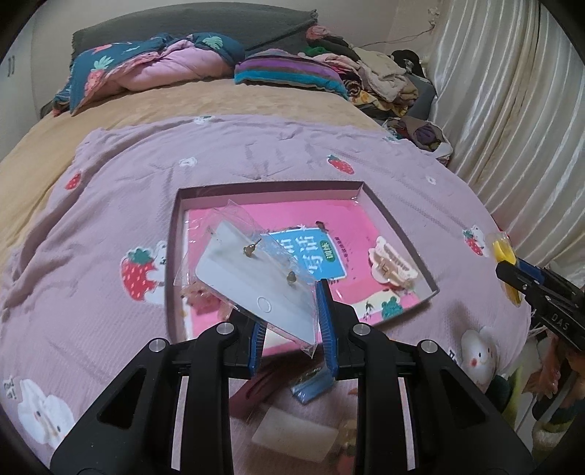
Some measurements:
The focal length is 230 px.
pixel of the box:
(x=402, y=234)
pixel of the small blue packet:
(x=313, y=384)
